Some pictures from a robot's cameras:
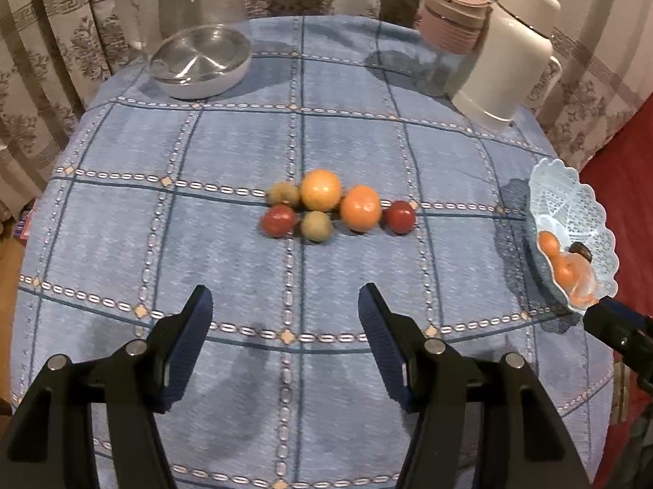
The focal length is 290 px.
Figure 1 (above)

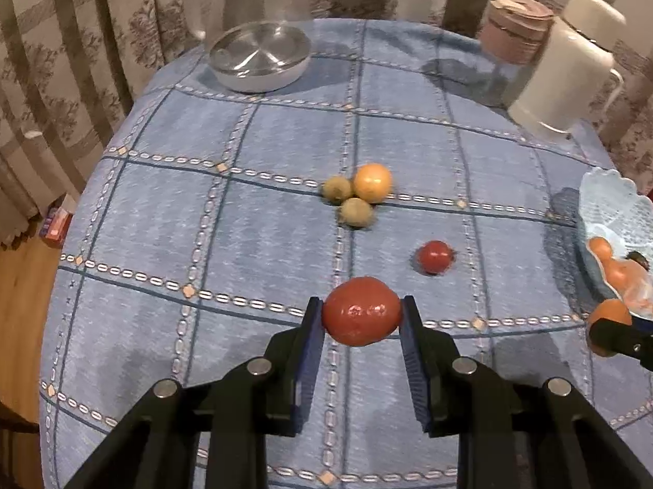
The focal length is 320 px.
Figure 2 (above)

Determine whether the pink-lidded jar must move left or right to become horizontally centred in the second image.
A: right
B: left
B
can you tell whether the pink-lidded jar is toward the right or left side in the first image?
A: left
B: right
B
